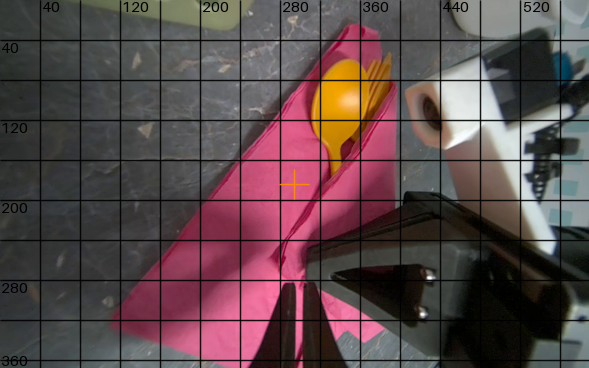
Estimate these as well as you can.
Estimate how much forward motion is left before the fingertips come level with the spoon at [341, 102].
63 mm.
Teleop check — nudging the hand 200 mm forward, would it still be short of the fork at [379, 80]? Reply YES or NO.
NO.
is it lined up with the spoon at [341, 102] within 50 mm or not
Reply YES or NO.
NO.
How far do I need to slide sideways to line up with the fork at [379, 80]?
Right by 55 mm.
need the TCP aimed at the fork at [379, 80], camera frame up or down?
Up.
